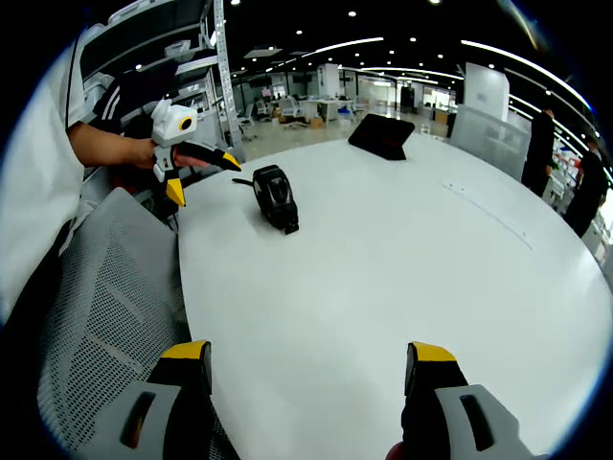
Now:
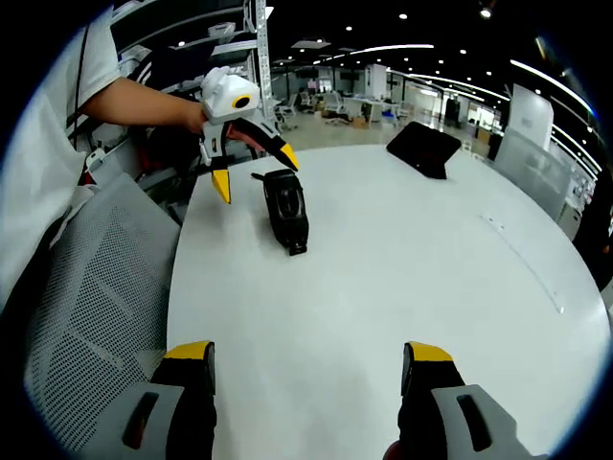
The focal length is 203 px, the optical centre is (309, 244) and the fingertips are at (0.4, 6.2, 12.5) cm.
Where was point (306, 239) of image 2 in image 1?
[297, 219]
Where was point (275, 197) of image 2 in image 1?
[267, 188]
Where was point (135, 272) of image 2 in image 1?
[142, 278]
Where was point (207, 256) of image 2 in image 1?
[211, 250]
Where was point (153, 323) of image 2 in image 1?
[168, 324]
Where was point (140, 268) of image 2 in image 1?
[146, 274]
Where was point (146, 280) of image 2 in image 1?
[153, 284]
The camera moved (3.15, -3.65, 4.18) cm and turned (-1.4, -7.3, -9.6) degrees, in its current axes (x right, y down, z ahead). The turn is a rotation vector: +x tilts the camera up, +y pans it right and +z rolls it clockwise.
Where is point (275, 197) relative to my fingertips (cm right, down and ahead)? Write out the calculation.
Same point in image 1: (267, 188)
Lens distortion: small
Corrected for the turn = (267, 188) rotated by (1.4, 7.3, 9.6) degrees = (303, 179)
Parallax in x = 303 - 275 = 28 px
Pixels from centre = 303 - 309 = -6 px
Depth = (focal length * move right - pixels from centre * move ahead) / parallax = (203 * 3.15 - (-6) * 4.18) / 28 = (639.45 - (-25.08)) / 28 = 664.53 / 28 = 23.7 cm
Right of the camera ≈ -4.1 cm
Down from the camera ≈ -5.6 cm
Offset = (right, down, depth) - fingertips = (-4.1, -5.6, 23.7) - (0.4, 6.2, 12.5) = (-4.5, -11.8, 11.2) cm
Between the fingers? no
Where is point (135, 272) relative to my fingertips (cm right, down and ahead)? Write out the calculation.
Same point in image 1: (142, 278)
Lens distortion: too large to triangulate
Depth by eye ≈ 19.9 cm
Right of the camera ≈ -23.7 cm
Down from the camera ≈ 3.8 cm
Offset = (right, down, depth) - fingertips = (-23.7, 3.8, 19.9) - (0.4, 6.2, 12.5) = (-24.1, -2.4, 7.4) cm
Between the fingers? no
